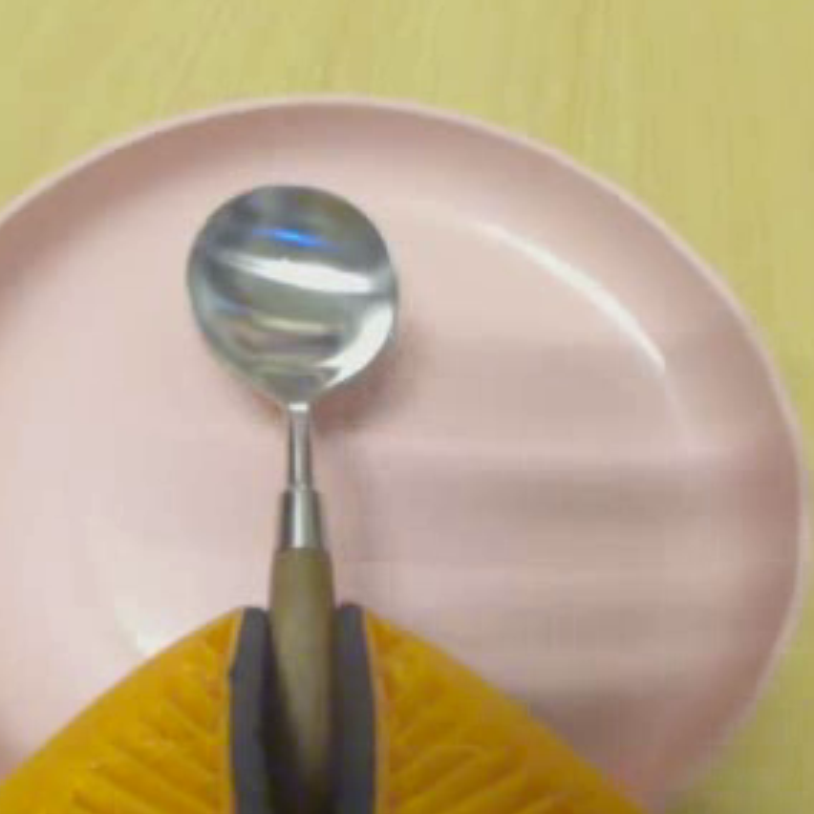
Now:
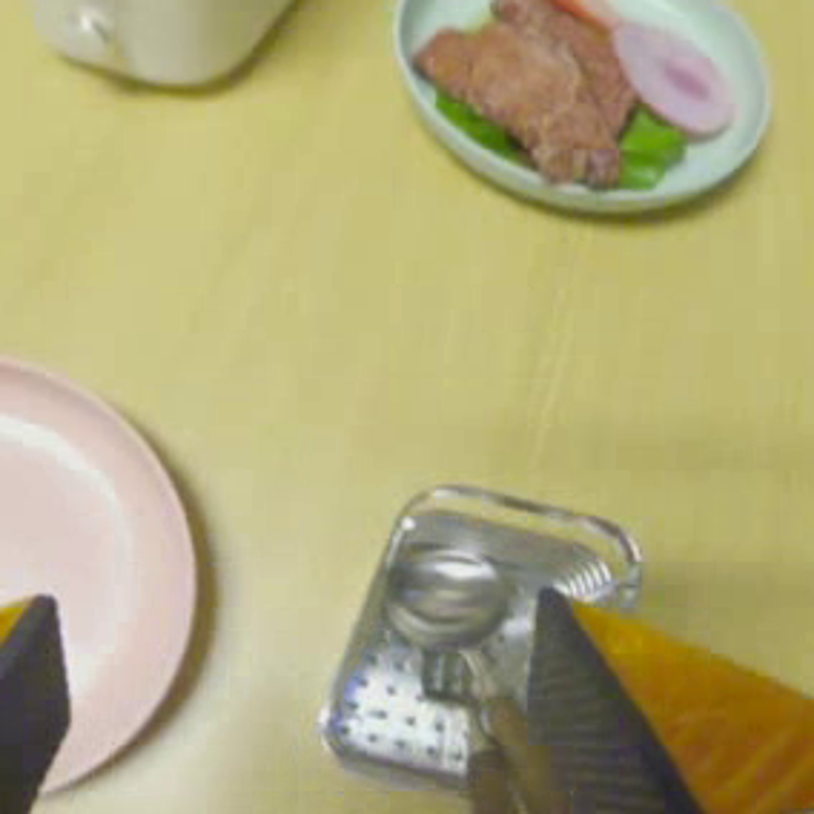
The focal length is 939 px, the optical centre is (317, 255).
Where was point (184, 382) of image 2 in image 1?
[589, 161]
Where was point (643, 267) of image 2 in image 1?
out of view
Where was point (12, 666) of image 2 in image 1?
on the gripper
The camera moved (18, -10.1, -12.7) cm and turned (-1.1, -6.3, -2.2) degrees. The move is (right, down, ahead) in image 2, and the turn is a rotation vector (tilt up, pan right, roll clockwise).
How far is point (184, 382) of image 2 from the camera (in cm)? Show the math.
Match in image 1: (589, 161)
Lens distortion: too large to triangulate
Estimated depth ≈ 41.0 cm
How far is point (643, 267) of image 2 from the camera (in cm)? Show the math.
Match in image 1: out of view, so can't triangulate
Estimated depth ≈ 43.7 cm
